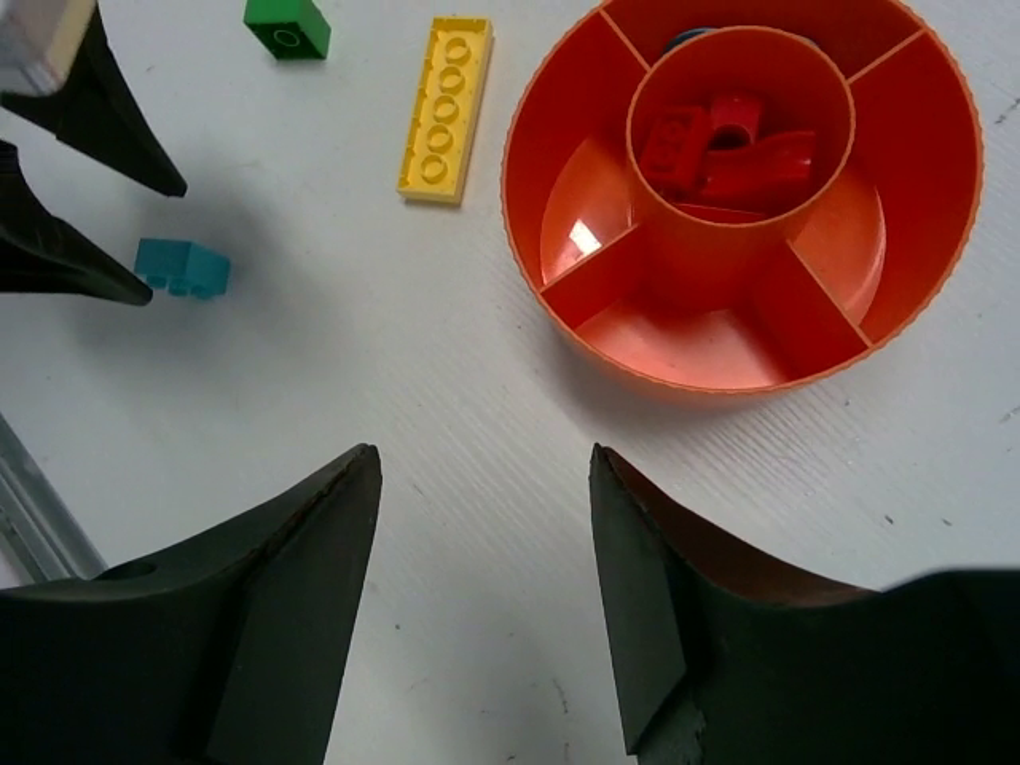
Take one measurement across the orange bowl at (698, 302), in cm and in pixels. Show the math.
True size ≈ 14.6 cm
Edge pixels: (502, 200), (977, 200)
Size in pixels = 977 − 502 = 475 px
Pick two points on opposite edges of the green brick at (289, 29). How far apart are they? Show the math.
True size ≈ 4.0 cm
Edge pixels: (251, 29), (329, 29)
Size in pixels = 329 − 251 = 78 px
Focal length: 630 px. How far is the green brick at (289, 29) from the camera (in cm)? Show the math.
Distance from the camera = focal length × true size ÷ size in pixels = 630 × 4.0 ÷ 78 = 32.3 cm
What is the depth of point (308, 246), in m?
0.33
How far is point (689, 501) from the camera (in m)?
0.28
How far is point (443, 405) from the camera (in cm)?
30.7
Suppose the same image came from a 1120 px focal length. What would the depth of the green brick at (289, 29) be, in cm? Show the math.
Distance from the camera = focal length × true size ÷ size in pixels = 1120 × 4.0 ÷ 78 = 57.4 cm
